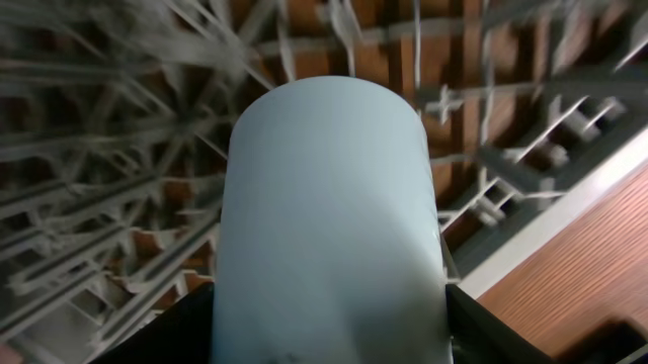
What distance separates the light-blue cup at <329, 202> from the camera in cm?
8

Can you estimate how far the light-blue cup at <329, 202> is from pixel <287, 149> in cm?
2

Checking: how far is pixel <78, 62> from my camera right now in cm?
24

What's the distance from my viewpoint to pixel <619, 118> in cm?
20

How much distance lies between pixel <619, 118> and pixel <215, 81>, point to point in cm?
26

